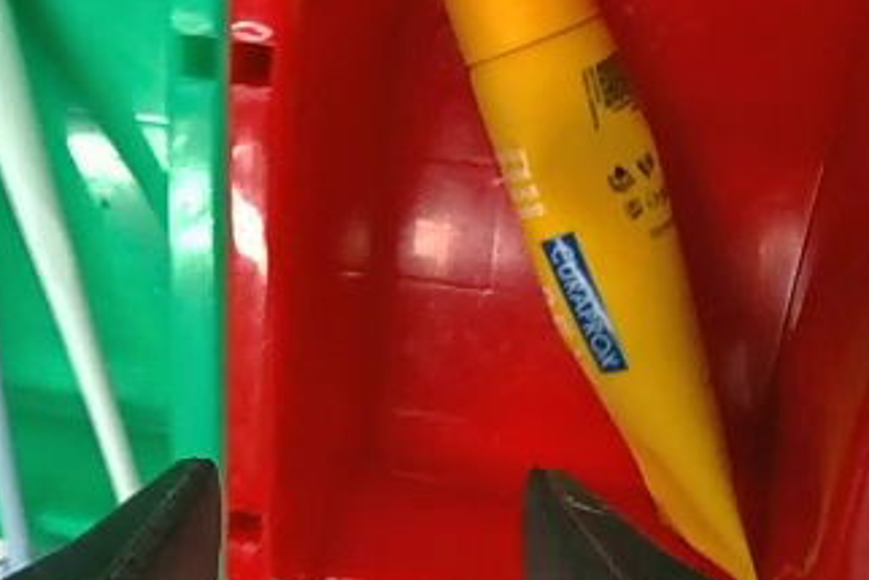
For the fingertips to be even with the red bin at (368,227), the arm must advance 4 inches.
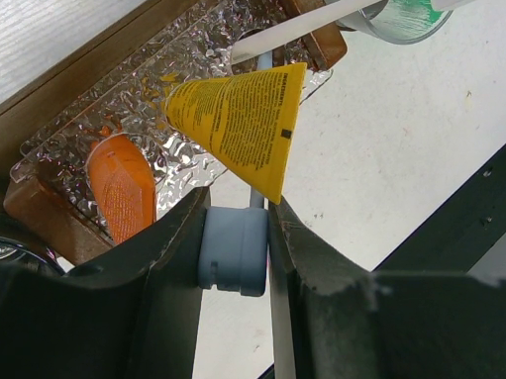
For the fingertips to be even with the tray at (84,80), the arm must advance 4 inches.
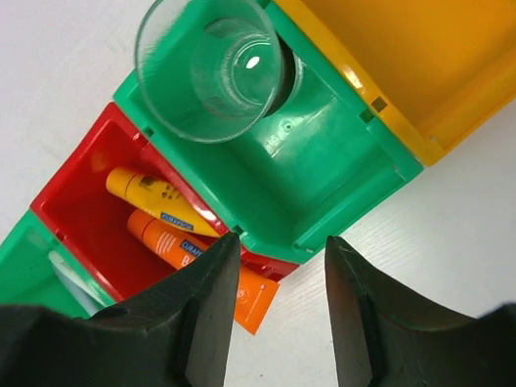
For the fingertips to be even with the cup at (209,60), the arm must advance 6 inches.
